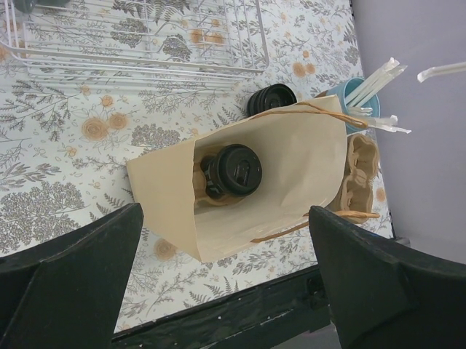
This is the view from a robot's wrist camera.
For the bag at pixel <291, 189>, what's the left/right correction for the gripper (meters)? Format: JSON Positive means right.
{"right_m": 0.095}

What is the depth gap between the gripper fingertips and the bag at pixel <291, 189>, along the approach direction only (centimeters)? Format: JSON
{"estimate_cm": 17.4}

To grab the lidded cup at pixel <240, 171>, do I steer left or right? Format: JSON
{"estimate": "right"}

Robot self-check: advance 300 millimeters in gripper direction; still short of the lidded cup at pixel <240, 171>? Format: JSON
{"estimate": false}

